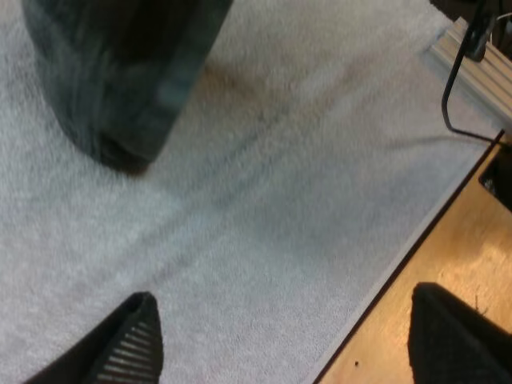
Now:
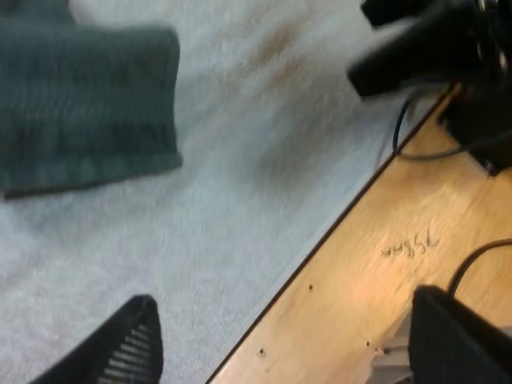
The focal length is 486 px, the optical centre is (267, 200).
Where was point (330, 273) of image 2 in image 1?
[377, 347]
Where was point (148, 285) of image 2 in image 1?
[193, 365]
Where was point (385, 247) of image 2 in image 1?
hidden
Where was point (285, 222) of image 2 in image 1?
[328, 294]
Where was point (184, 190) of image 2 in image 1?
[227, 264]
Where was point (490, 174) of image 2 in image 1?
out of view
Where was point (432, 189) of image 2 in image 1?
[478, 252]
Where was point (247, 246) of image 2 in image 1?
[291, 320]
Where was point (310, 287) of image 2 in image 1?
[357, 362]
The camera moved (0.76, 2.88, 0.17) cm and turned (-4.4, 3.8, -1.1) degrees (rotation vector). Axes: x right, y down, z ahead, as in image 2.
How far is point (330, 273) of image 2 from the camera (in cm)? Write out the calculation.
Match in image 1: (377, 347)
Lens distortion: small
With the camera's turn undone = (377, 347) rotated by (4.4, -3.8, 1.1) degrees = (339, 307)
Disparity in y = 307 - 273 = 34 px
Pixels from centre = 307 - 200 = 107 px
Depth = (focal length × move down - pixels from centre × move ahead) / disparity = (486 × 2.88 - 107 × 0.17) / 34 = (1399.68 - 18.19) / 34 = 1381.49 / 34 = 40.6 cm
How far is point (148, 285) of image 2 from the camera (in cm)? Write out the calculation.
Match in image 1: (193, 365)
Lens distortion: small
With the camera's turn undone = (193, 365) rotated by (4.4, -3.8, 1.1) degrees = (159, 324)
Disparity in y = 324 - 285 = 39 px
Pixels from centre = 324 - 200 = 124 px
Depth = (focal length × move down - pixels from centre × move ahead) / disparity = (486 × 2.88 - 124 × 0.17) / 39 = (1399.68 - 21.08) / 39 = 1378.6 / 39 = 35.3 cm
